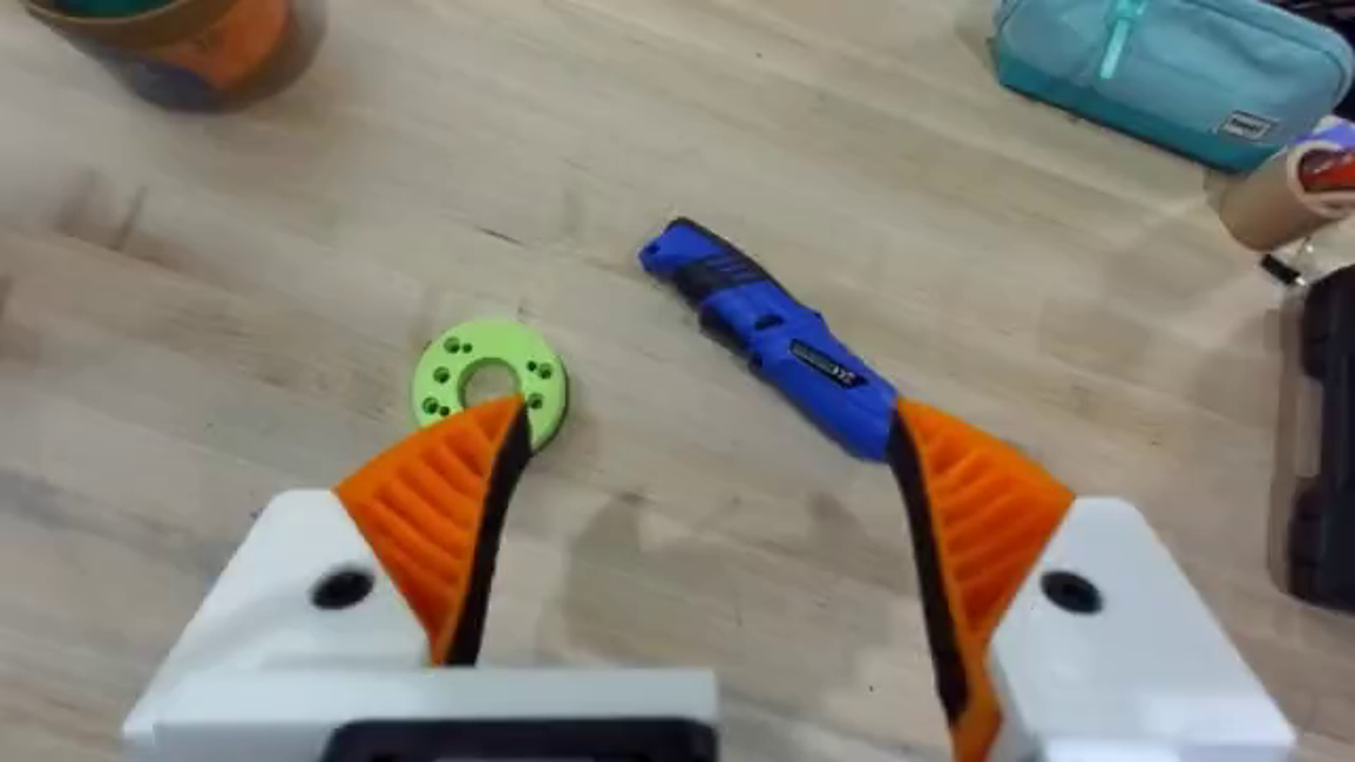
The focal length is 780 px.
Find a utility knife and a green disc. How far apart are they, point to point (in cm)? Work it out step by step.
Utility knife: at (773, 337), depth: about 45.0 cm
Green disc: at (488, 382), depth: about 47.3 cm
Gap across the image: about 17.4 cm
Depth gap = 47.3 - 45.0 = 2.3 cm
Total distance = sqrt(gap across the image^2 + depth gap^2) = sqrt(17.4^2 + 2.3^2) = 17.6 cm
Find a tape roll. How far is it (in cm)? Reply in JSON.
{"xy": [1292, 191], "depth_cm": 51.3}
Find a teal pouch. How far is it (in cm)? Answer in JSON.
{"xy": [1165, 62], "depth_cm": 51.8}
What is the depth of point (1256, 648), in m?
0.49
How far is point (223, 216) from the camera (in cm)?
48.3
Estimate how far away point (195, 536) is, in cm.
44.0
